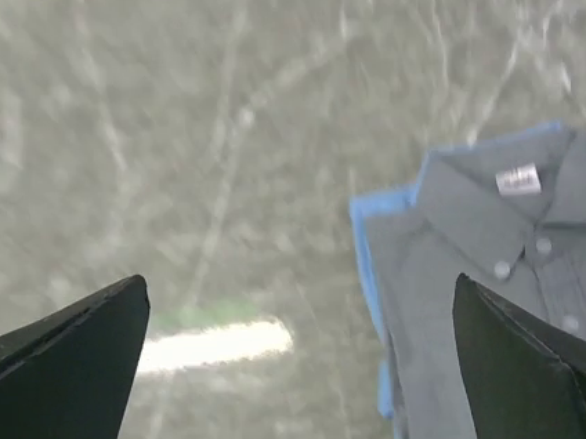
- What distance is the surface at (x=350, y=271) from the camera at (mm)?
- ~486 millimeters.
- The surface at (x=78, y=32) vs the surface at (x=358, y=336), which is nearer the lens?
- The surface at (x=358, y=336).
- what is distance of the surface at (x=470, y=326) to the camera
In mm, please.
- ~129 millimeters.
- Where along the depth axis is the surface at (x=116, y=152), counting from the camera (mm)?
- ~578 millimeters.
